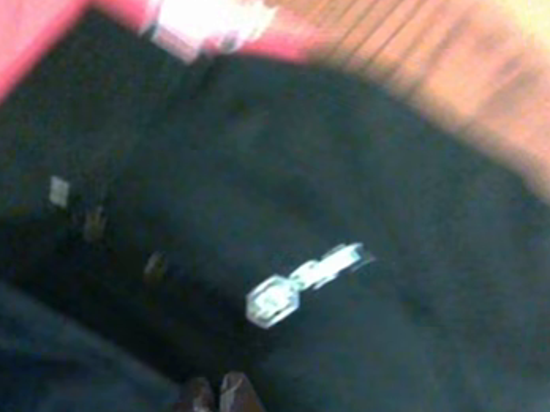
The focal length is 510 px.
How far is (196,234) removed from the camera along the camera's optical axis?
26.6 centimetres

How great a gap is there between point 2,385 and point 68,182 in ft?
0.345

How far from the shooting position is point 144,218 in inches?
10.32

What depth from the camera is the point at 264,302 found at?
262 millimetres

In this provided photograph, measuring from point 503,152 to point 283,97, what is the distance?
132 mm

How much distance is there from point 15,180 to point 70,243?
4.7 cm

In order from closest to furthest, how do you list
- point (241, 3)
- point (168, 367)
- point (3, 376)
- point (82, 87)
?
point (3, 376) → point (168, 367) → point (82, 87) → point (241, 3)

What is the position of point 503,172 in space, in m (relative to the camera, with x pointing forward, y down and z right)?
(0.308, -0.018, 0.128)

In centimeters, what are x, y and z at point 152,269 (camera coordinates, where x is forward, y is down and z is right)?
(25.4, 3.2, -6.2)

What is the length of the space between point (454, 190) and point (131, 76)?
19.0cm

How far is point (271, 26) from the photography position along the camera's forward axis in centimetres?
30.3

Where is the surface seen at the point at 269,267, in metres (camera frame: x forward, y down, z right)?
(0.268, 0.032, -0.004)

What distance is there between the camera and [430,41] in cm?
32.7

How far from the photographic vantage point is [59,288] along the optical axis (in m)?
0.241

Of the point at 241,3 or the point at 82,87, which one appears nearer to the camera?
the point at 82,87

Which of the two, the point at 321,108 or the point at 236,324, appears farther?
the point at 321,108

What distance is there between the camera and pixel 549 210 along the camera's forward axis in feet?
1.007

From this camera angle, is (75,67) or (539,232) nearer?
(75,67)

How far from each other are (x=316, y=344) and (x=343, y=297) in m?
0.029

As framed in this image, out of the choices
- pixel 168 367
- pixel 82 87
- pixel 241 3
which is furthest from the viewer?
pixel 241 3

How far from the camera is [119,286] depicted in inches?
9.75

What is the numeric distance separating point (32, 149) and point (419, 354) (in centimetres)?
23.1

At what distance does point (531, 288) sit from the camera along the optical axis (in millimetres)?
294
